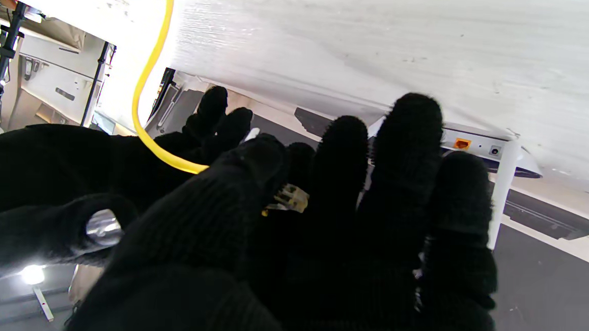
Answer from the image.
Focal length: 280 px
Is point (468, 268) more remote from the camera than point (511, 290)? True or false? False.
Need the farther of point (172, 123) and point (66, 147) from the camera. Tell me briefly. Between point (66, 147) and point (172, 123), the one that lies farther from the camera is point (172, 123).
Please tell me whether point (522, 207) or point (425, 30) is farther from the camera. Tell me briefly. For point (522, 207) versus point (425, 30), the deeper object is point (522, 207).
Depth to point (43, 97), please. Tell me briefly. The camera sees point (43, 97) at a depth of 197.2 centimeters.
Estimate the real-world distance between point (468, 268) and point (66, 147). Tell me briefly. In the real scene, point (468, 268) and point (66, 147) are separated by 21.2 centimeters, point to point.
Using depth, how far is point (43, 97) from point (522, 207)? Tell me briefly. A straight line from point (43, 97) to point (522, 207) would be 275.4 centimeters long.
